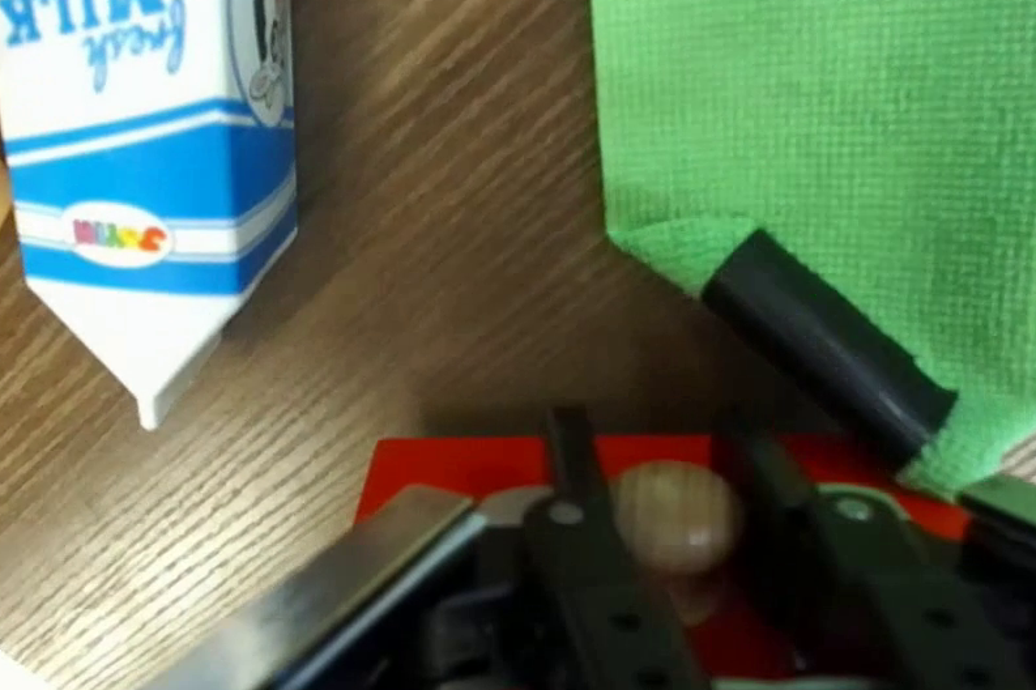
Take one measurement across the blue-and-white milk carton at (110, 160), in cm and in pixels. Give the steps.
Physical size ≈ 4.7 cm
Edges: (9, 164), (293, 155)
Size in the image = √((293 - 9)² + (164 - 155)²) = 284 px
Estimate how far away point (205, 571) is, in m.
0.249
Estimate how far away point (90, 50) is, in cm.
14.7
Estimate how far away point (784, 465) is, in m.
0.141
